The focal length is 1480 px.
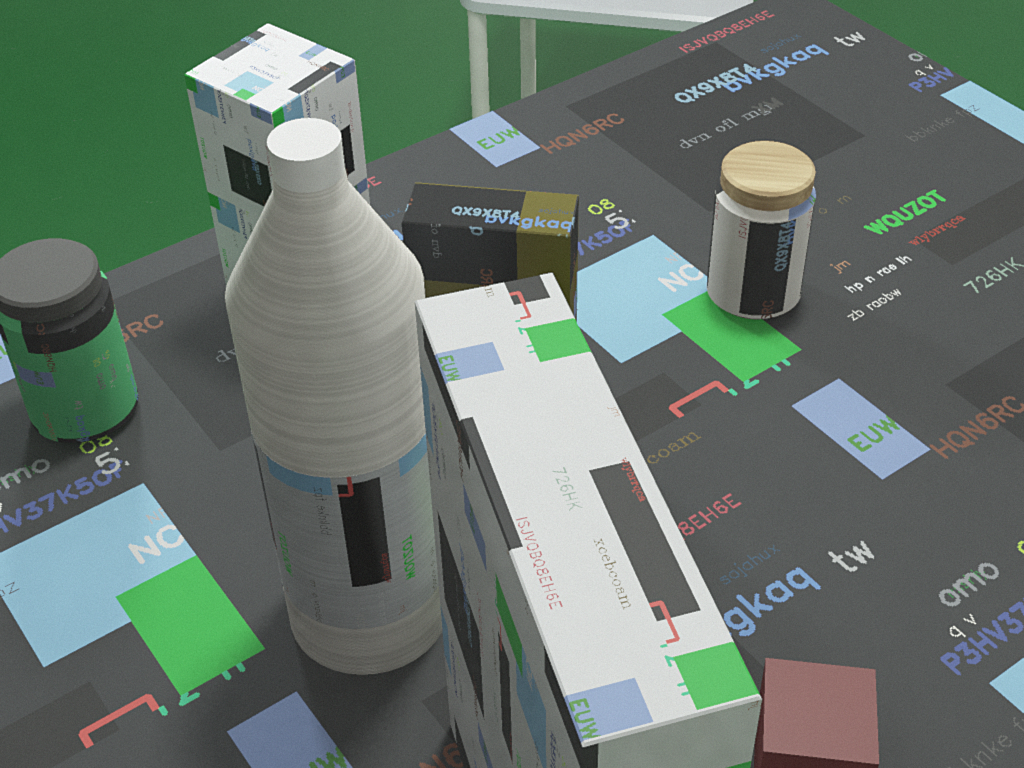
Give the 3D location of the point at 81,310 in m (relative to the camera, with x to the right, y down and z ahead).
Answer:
(-0.248, -0.042, 0.852)

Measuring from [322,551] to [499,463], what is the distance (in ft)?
0.79

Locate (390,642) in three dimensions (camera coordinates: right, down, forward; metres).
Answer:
(-0.063, 0.135, 0.772)

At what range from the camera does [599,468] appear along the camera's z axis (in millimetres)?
498

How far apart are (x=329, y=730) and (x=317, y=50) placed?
0.40 metres

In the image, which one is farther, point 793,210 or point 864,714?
point 793,210

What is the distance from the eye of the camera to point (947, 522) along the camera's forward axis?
0.85 meters

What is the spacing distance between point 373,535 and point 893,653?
291 mm

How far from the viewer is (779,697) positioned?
2.328 feet

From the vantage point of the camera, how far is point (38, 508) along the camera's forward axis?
87.6 cm

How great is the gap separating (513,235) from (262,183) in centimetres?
18.2

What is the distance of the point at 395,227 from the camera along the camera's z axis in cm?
106.4

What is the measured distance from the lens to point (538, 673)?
46.8 centimetres

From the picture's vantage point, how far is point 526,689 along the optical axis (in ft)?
1.64

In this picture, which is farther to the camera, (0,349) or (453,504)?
(0,349)

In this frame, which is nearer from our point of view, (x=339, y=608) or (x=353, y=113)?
(x=339, y=608)

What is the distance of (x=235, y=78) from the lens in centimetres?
86.6
